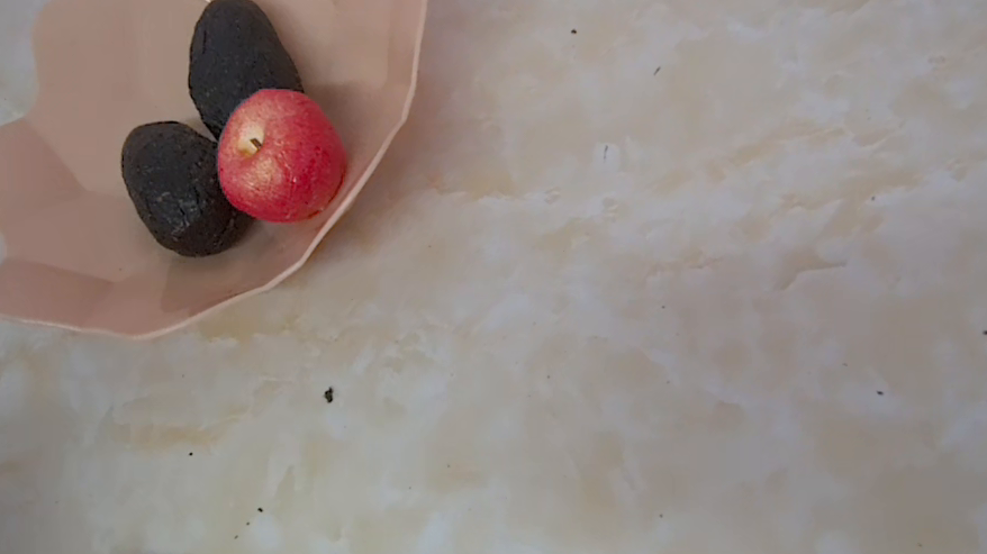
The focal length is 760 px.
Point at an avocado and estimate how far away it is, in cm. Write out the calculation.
Pixel: (169, 156)
Edge pixels: (149, 123), (212, 253)
Span in pixels = √((212 − 149)² + (253 − 123)²) = 144 px
Real span ≈ 7.0 cm
Depth = focal length × real span ÷ span in pixels = 760 × 7.0 ÷ 144 = 36.9 cm
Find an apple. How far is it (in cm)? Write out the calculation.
Pixel: (281, 152)
Edge pixels: (217, 155), (345, 155)
Span in pixels = 345 − 217 = 128 px
Real span ≈ 5.6 cm
Depth = focal length × real span ÷ span in pixels = 760 × 5.6 ÷ 128 = 33.2 cm
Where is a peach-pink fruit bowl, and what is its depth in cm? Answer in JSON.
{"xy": [87, 273], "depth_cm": 36.9}
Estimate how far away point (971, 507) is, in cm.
25.1
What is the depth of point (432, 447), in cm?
31.5
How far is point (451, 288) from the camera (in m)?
0.346
